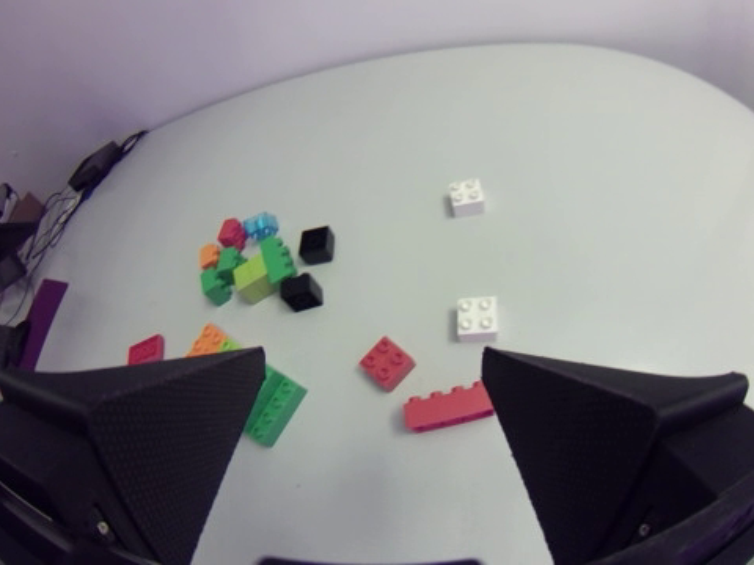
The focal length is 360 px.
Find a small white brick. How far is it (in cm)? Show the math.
Position in the image: (475, 308)
Opposite edges: (477, 297), (477, 341)
Size in pixels = 341 - 297 = 44 px
Actual size ≈ 3.5 cm
Depth = focal length × actual size / size in pixels = 360 × 3.5 / 44 = 28.6 cm
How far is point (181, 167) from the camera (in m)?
0.631
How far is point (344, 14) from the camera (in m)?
0.569
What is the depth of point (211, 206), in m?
0.507
